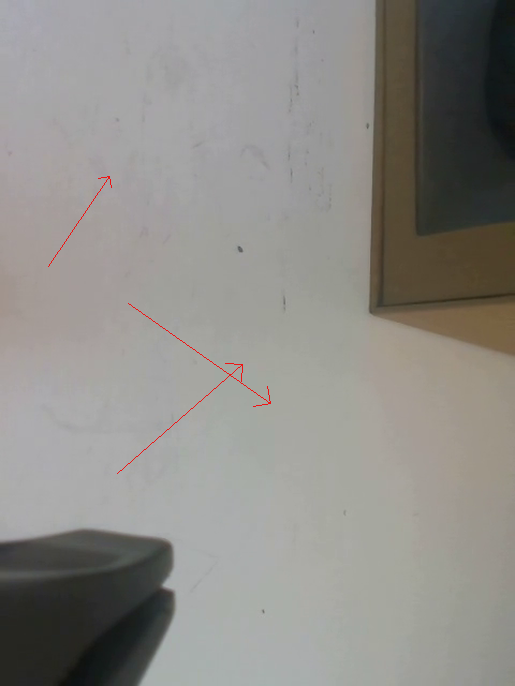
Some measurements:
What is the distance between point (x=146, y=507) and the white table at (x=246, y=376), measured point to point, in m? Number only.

0.091

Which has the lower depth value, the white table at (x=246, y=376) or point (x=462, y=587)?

white table at (x=246, y=376)

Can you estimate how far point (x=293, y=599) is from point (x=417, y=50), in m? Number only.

0.369

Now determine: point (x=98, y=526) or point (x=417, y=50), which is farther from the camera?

point (x=417, y=50)

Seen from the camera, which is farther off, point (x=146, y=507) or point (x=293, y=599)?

point (x=293, y=599)

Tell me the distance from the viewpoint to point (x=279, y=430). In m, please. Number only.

0.367

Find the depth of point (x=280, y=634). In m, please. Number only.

0.355

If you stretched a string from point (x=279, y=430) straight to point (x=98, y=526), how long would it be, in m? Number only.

0.127

